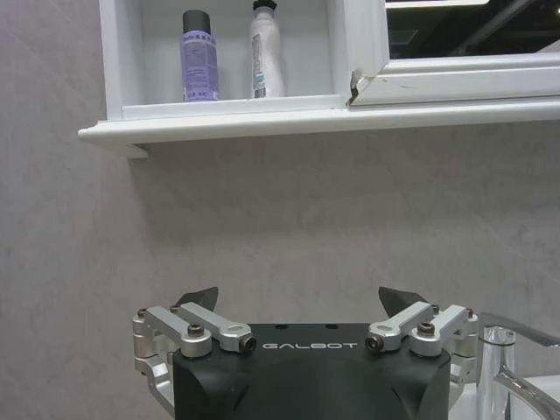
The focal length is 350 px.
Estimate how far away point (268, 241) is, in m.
0.502
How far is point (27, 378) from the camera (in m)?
0.487
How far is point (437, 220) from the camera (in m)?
0.514
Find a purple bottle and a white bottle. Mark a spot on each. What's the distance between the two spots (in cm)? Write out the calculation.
Purple bottle: pixel (199, 59), depth ~ 41.7 cm
White bottle: pixel (267, 83), depth ~ 44.7 cm
Offset across the image ~ 8.4 cm
Depth offset = 44.7 - 41.7 = 3.0 cm
Distance = sqrt(offset across the image**2 + depth offset**2) = sqrt(8.4**2 + 3.0**2) = 8.9 cm
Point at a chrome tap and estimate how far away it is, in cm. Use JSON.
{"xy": [496, 380], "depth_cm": 41.9}
